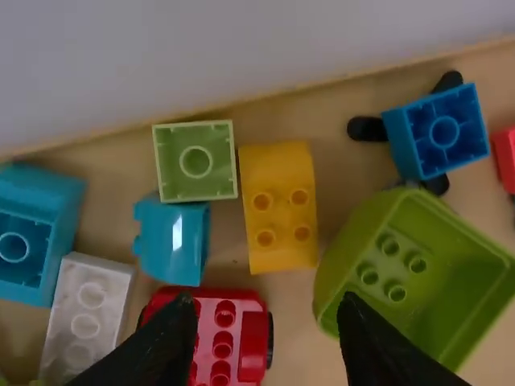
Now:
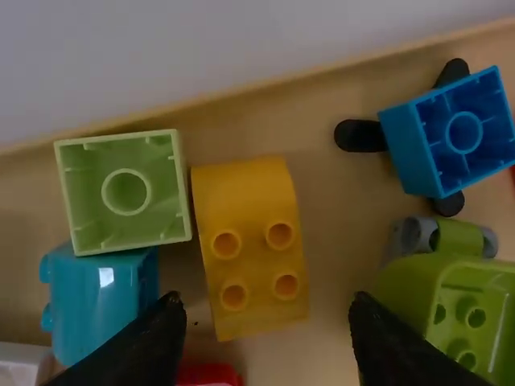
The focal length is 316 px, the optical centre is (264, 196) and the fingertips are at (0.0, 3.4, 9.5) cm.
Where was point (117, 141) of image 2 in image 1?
[192, 126]
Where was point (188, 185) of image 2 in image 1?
[236, 159]
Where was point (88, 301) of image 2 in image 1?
[167, 234]
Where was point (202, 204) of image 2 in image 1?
[246, 173]
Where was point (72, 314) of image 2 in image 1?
[156, 242]
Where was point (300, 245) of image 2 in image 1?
[313, 207]
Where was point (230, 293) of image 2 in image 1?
[262, 237]
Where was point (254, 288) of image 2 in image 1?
[279, 234]
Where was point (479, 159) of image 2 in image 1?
[457, 152]
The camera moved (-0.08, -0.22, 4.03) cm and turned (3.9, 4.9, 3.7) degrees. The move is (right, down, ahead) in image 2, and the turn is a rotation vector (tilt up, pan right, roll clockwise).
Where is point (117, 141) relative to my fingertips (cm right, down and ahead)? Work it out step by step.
Same point in image 1: (192, 126)
Lens distortion: small
With the camera's turn undone = (192, 126) rotated by (-3.9, -4.9, -3.7) degrees = (160, 153)
Shift in x = 160 - 117 = 43 px
Pixels from centre = 160 - 264 = -104 px
Depth = (focal length * move right - pixels from centre * move ahead) / shift = (316 * (-0.08) - (-104) * 4.03) / 43 = (-25.28 - (-419.12)) / 43 = 393.84 / 43 = 9.2 cm
Right of the camera = (x - centre x) * depth / focal length = (117 - 264) * 9.2 / 316 = -4.3 cm
Down from the camera = (y - centre y) * depth / focal length = (141 - 196) * 9.2 / 316 = -1.6 cm
Offset = (right, down, depth) - fingertips = (-4.3, -1.6, 9.2) - (0.0, 3.4, 9.5) = (-4.3, -5.0, -0.3) cm
Between the fingers? no
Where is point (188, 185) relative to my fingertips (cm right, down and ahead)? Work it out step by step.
Same point in image 1: (236, 159)
Lens distortion: small
With the camera's turn undone = (236, 159) rotated by (-3.9, -4.9, -3.7) degrees = (207, 183)
Shift in x = 207 - 188 = 19 px
Pixels from centre = 207 - 264 = -57 px
Depth = (focal length * move right - pixels from centre * move ahead) / shift = (316 * (-0.08) - (-57) * 4.03) / 19 = (-25.28 - (-229.71)) / 19 = 204.43 / 19 = 10.8 cm
Right of the camera = (x - centre x) * depth / focal length = (188 - 264) * 10.8 / 316 = -2.6 cm
Down from the camera = (y - centre y) * depth / focal length = (185 - 196) * 10.8 / 316 = -0.4 cm
Offset = (right, down, depth) - fingertips = (-2.6, -0.4, 10.8) - (0.0, 3.4, 9.5) = (-2.6, -3.8, 1.3) cm
Between the fingers? no
